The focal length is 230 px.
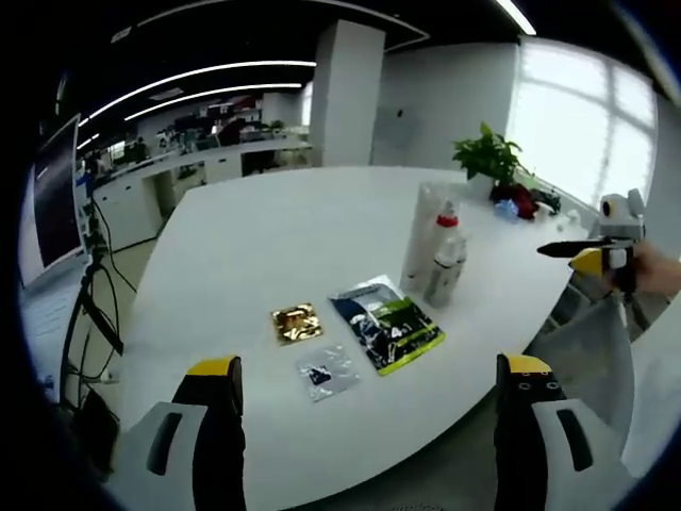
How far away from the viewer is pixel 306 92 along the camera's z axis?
4174 millimetres

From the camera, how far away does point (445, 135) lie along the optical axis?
92.84 inches

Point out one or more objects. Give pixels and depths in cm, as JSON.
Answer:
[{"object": "gold sachet", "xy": [296, 322], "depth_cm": 30.6}, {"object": "red collar", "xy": [447, 221], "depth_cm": 33.4}, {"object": "small silver sachet", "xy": [328, 371], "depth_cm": 24.8}, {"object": "dark green packet", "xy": [385, 325], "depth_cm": 31.3}, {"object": "tall white tube", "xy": [424, 229], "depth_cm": 31.4}, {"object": "potted plant", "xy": [490, 154], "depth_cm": 87.0}]

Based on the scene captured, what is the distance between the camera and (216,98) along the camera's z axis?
10.484ft

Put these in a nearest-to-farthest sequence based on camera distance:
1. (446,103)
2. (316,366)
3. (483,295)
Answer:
(316,366) → (483,295) → (446,103)

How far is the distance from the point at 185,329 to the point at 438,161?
2.99 m

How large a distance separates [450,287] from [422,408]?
199 millimetres

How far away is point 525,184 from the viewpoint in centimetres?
101.3

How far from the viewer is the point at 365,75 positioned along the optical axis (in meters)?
2.10

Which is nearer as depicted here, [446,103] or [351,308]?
[351,308]

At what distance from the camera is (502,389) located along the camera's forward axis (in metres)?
0.07

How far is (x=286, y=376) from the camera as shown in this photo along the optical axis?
0.23m

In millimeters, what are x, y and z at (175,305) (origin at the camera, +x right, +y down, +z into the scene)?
(-325, 74, 284)

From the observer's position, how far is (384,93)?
2802 mm

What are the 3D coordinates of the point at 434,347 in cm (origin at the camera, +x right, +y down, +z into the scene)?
(10.1, 11.9, 28.8)

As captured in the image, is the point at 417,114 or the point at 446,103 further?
the point at 417,114

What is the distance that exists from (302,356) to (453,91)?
9.939 ft

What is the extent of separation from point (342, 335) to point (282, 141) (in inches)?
123.89
